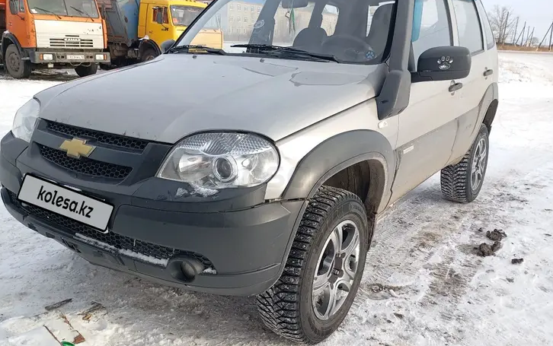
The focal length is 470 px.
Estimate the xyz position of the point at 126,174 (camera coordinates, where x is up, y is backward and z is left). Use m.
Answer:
(-0.01, -1.88, 0.60)

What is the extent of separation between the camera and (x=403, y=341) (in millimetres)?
2287

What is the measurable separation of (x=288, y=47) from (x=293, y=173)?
3.96 ft

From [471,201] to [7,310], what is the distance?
151 inches

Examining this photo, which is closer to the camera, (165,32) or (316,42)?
(316,42)

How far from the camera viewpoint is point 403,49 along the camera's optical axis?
100 inches

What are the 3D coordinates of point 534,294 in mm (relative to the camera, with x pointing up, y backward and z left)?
(-717, -2764, -1517)

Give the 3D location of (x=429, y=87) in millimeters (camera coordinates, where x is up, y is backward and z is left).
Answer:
(525, -2865, -936)

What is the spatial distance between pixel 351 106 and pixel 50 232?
1.47 meters

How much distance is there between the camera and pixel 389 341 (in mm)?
2279

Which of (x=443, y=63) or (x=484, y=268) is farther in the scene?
(x=484, y=268)

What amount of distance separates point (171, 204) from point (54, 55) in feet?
39.0

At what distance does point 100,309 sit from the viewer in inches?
93.5

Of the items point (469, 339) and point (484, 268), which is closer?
point (469, 339)

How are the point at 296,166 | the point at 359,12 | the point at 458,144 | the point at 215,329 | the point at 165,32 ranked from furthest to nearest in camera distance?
the point at 165,32
the point at 458,144
the point at 359,12
the point at 215,329
the point at 296,166

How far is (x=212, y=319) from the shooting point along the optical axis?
2.39m

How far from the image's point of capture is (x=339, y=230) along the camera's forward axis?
7.30ft

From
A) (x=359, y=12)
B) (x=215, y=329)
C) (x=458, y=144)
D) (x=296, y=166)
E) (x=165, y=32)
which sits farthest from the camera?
(x=165, y=32)

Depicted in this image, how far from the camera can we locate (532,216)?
405 centimetres

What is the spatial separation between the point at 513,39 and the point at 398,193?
67.3 metres

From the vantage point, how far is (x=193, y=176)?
181 centimetres

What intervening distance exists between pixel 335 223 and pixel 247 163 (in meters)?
0.57

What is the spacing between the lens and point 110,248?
75.2 inches
